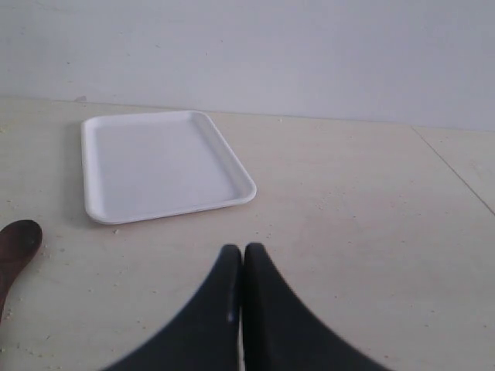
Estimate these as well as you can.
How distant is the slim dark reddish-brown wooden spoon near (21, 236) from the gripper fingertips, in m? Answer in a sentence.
The distance separating the slim dark reddish-brown wooden spoon near (21, 236) from the fingertips is 0.317 meters.

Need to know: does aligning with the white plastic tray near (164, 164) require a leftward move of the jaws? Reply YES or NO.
YES

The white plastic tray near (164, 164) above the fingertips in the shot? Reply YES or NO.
YES.

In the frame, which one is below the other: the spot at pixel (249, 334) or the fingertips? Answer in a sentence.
The spot at pixel (249, 334) appears below the fingertips in the frame.

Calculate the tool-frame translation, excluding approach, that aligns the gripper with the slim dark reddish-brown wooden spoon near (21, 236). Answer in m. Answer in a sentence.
The sideways and vertical offset from the gripper's axis to the slim dark reddish-brown wooden spoon near (21, 236) is 0.206 meters left and 0.111 meters down.

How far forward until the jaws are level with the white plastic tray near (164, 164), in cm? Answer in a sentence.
Ignoring sideways offset, the white plastic tray near (164, 164) is ahead of the fingertips along the gripper's axis by 38.6 centimeters.

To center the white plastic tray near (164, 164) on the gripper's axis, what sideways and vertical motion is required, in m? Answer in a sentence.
In gripper coordinates, pointing the fingers straight at the white plastic tray near (164, 164) calls for a shift of 0.105 meters left and 0.101 meters down.

